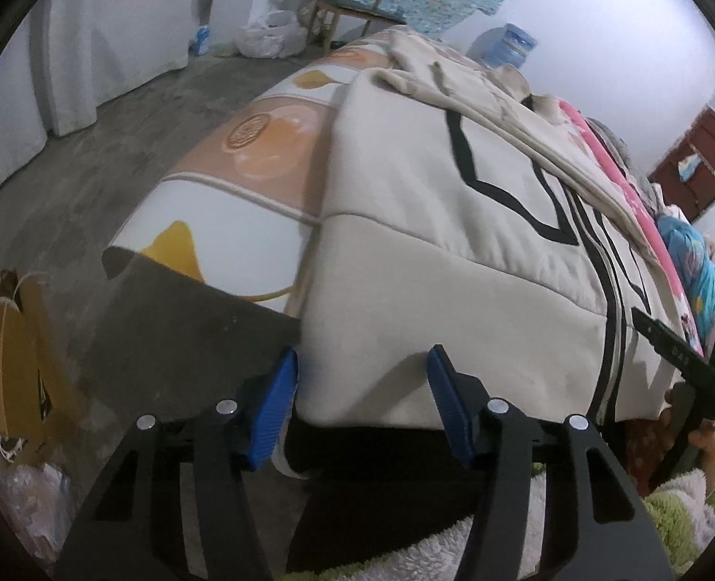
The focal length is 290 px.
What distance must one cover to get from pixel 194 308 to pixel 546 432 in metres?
0.128

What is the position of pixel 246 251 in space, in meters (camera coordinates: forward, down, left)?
(0.114, -0.016, 0.046)

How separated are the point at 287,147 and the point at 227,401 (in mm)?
128

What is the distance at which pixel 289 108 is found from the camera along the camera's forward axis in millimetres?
155

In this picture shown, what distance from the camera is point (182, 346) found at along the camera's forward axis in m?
0.094

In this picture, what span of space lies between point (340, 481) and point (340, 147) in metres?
0.156

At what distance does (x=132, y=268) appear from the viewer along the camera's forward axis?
0.093 metres

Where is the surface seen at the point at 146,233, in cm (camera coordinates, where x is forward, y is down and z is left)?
(10.1, -2.4, 9.4)

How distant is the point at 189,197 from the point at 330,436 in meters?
0.121

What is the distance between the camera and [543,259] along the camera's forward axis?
152mm

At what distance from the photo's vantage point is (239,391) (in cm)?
8.3

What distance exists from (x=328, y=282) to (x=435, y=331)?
5.0cm

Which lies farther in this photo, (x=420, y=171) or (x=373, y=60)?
(x=373, y=60)

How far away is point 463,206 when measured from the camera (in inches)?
5.82

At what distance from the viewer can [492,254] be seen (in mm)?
142

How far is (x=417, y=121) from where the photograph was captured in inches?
7.13

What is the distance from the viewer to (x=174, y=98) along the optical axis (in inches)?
31.54

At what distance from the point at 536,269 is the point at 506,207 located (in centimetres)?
4.4

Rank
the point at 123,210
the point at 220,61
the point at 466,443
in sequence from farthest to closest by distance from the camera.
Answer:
the point at 220,61
the point at 123,210
the point at 466,443

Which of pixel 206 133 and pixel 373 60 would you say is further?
pixel 206 133

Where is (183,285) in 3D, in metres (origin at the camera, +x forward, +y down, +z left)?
(0.100, -0.002, 0.069)

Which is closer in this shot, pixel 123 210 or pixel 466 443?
pixel 466 443

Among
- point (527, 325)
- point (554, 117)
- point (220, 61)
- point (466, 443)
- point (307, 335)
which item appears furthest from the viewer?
point (220, 61)
